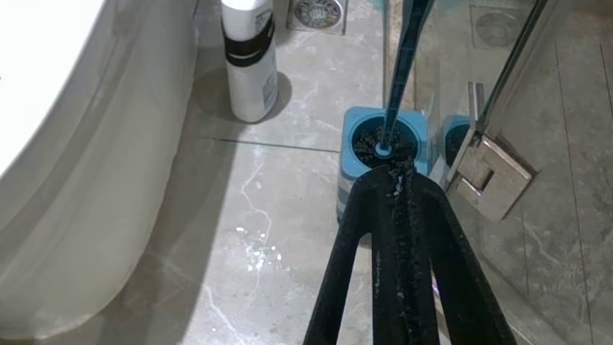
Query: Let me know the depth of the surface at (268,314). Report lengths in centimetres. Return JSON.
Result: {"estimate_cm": 75.4}
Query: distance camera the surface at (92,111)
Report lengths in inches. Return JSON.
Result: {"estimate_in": 19.1}
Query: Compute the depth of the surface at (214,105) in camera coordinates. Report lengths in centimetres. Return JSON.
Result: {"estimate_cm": 90.1}
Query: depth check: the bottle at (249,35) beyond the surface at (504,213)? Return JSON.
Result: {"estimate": true}
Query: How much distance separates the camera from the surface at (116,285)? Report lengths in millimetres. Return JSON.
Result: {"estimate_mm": 735}
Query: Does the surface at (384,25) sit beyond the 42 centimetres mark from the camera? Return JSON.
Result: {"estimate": true}
